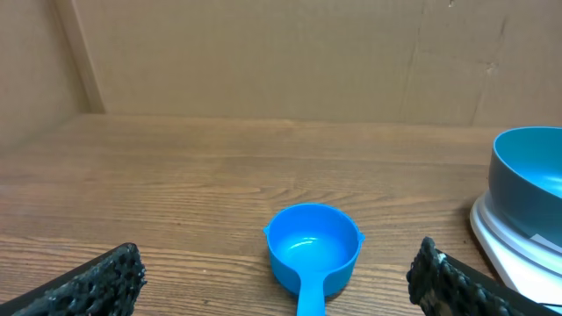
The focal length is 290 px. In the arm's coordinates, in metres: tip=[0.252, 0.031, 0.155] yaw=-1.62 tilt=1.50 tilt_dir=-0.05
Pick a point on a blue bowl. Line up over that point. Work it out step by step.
Blue bowl: at (314, 237)
Where the gripper would land: below the image
Gap right in the image ≈ 0.036 m
Gap up in the image ≈ 0.158 m
Image right, in the arm's axes = (cos(yaw), sin(yaw)) = (cos(-1.62), sin(-1.62)) = (-0.049, -0.999)
Image up, in the arm's axes = (-sin(yaw), cos(yaw)) = (0.999, -0.049)
Move = gap right · image right + gap up · image up = 0.036 · (-0.049, -0.999) + 0.158 · (0.999, -0.049) = (0.156, -0.044) m
Target = tip + move = (0.252, 0.031) + (0.156, -0.044) = (0.408, -0.013) m
Length of the move = √(0.156² + (-0.044)²) = 0.162 m
Lined up before moving (within 0.02 m)? 0.162 ≥ 0.02, so no
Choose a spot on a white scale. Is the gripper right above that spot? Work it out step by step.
White scale: at (525, 258)
Where the gripper would land: below the image
Gap right in the image ≈ 0.230 m
Gap up in the image ≈ 0.118 m
Image right, in the arm's axes = (cos(yaw), sin(yaw)) = (cos(-1.62), sin(-1.62)) = (-0.049, -0.999)
Image up, in the arm's axes = (-sin(yaw), cos(yaw)) = (0.999, -0.049)
Move = gap right · image right + gap up · image up = 0.230 · (-0.049, -0.999) + 0.118 · (0.999, -0.049) = (0.107, -0.236) m
Target = tip + move = (0.252, 0.031) + (0.107, -0.236) = (0.359, -0.205) m
Length of the move = √(0.107² + (-0.236)²) = 0.259 m
Lined up (within 0.02 m)? 0.259 ≥ 0.02, so no
